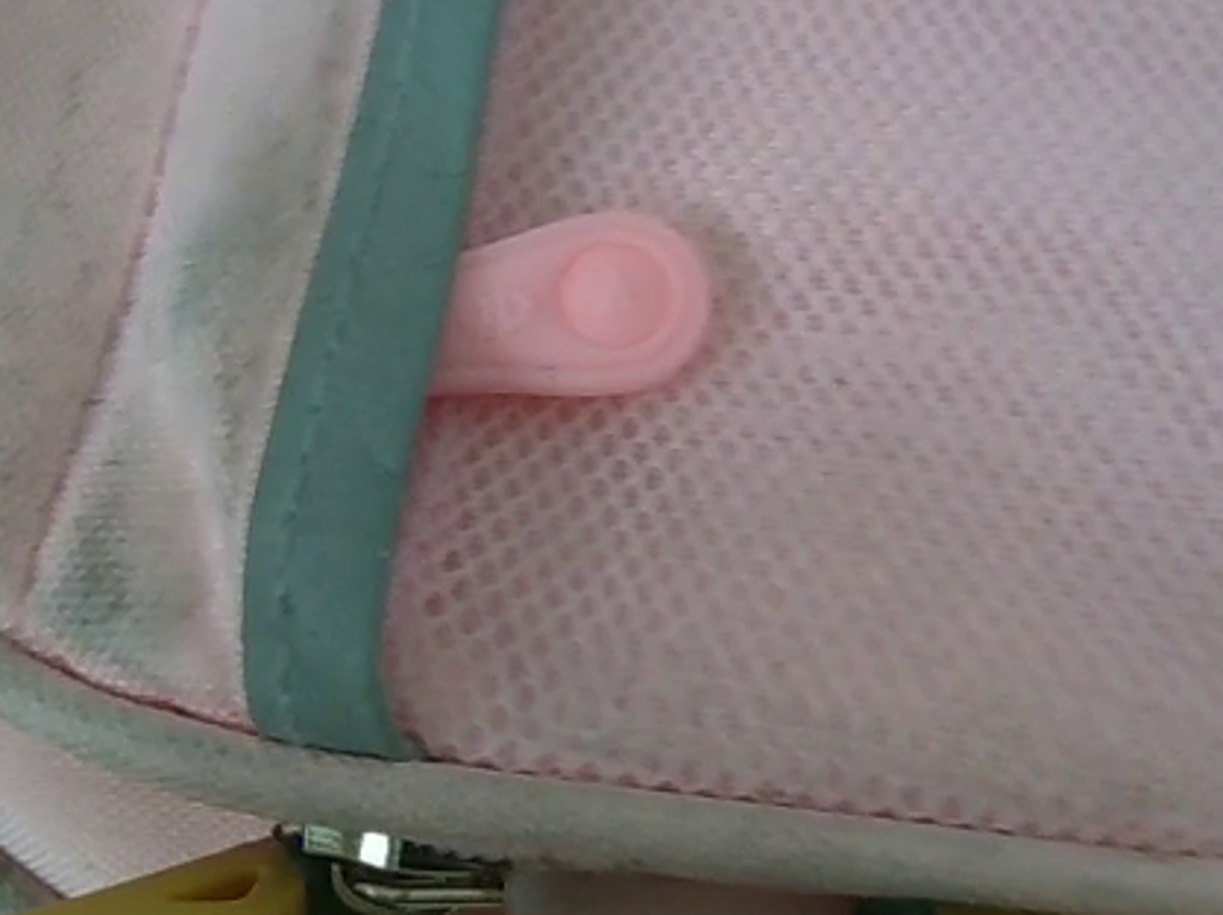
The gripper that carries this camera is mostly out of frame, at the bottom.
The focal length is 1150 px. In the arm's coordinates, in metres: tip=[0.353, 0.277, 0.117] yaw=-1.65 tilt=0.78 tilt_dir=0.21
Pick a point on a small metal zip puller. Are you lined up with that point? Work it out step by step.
Small metal zip puller: at (391, 881)
Going straight down, the gripper lands at: (627, 904)
Error right in the image ≈ -0.012 m
Error up in the image ≈ 0.002 m
Image right, in the arm's axes = (cos(yaw), sin(yaw)) = (cos(-1.65), sin(-1.65)) = (-0.079, -0.997)
Image up, in the arm's axes = (-sin(yaw), cos(yaw)) = (0.997, -0.079)
Move = error right * image right + error up * image up = -0.012 * (-0.079, -0.997) + 0.002 * (0.997, -0.079) = (0.003, 0.012) m
New position = tip + move = (0.353, 0.277) + (0.003, 0.012) = (0.356, 0.289) m
Length of the move = sqrt(0.003^2 + 0.012^2) = 0.012 m
Lined up (within 0.02 m)? 0.012 < 0.02, so yes
